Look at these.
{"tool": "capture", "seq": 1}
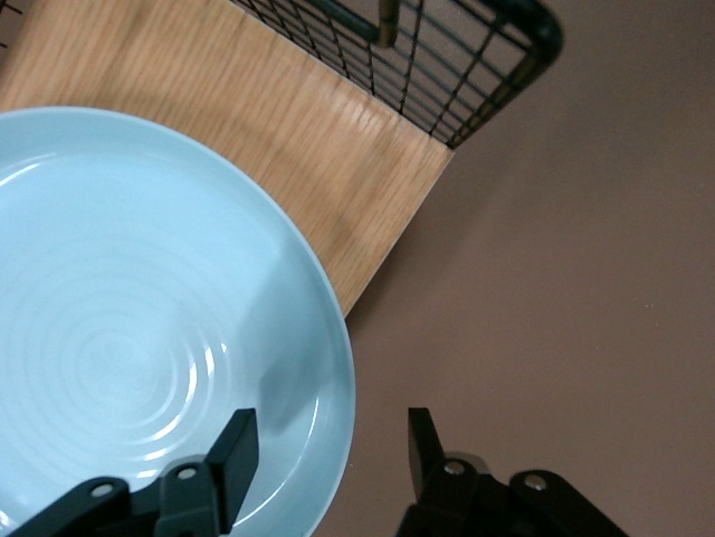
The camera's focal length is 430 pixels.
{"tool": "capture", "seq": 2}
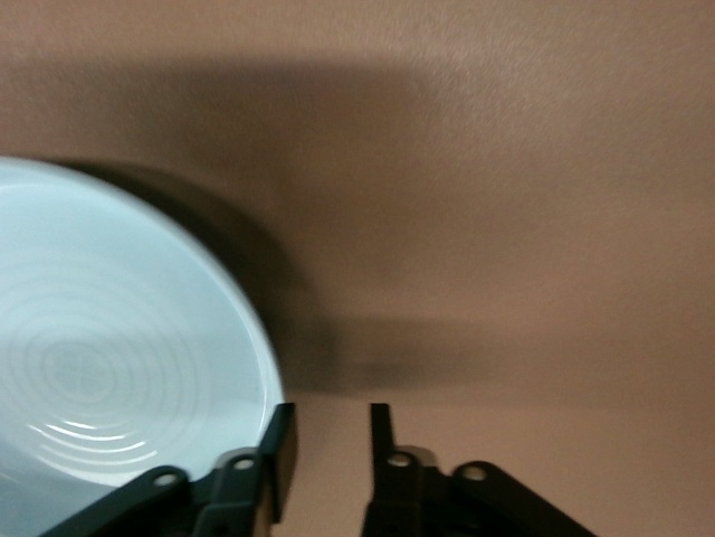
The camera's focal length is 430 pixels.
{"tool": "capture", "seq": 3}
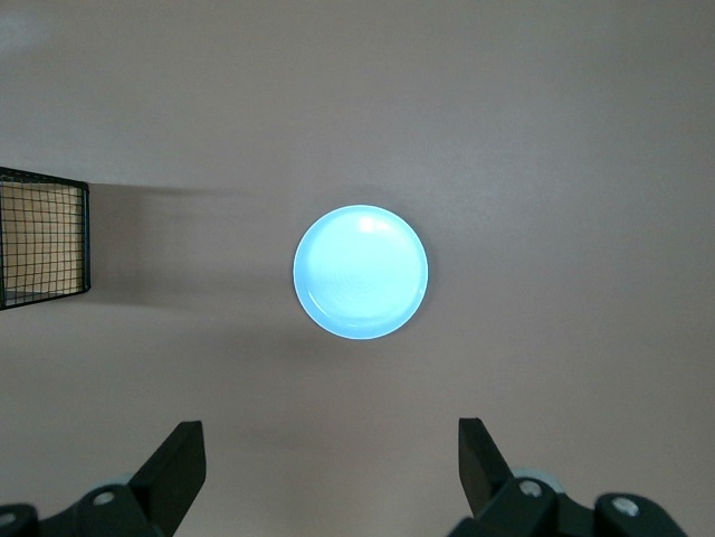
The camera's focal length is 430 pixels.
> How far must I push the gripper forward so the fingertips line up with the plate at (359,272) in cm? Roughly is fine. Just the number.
45
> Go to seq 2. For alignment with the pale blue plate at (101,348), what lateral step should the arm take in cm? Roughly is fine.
9 left
